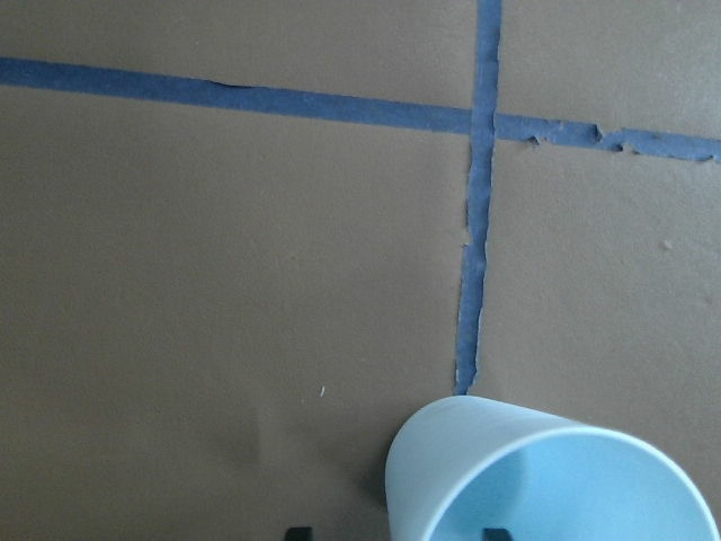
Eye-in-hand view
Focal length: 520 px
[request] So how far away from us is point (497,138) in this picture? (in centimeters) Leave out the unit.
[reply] 20.6
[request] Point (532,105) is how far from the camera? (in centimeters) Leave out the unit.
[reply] 20.8
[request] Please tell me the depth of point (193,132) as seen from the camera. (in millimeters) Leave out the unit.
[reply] 192
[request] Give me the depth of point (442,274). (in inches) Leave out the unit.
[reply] 8.0
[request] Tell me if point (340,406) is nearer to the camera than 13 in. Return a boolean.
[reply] True
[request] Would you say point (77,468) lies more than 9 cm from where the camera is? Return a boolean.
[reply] True
